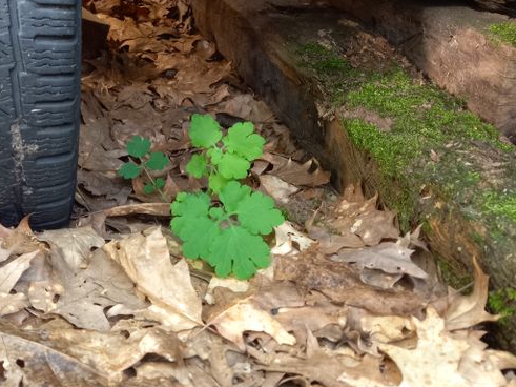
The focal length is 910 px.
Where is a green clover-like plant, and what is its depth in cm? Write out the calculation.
Position in the image: (224, 202)
Endpoints: (213, 118), (234, 276)
Span in pixels = √((234 − 213)² + (276 − 118)²) = 159 px
Actual span ≈ 15.4 cm
Depth = focal length × actual span ÷ span in pixels = 910 × 15.4 ÷ 159 = 88.1 cm
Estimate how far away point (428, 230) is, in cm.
87.0
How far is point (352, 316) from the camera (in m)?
0.793
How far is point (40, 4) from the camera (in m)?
0.807
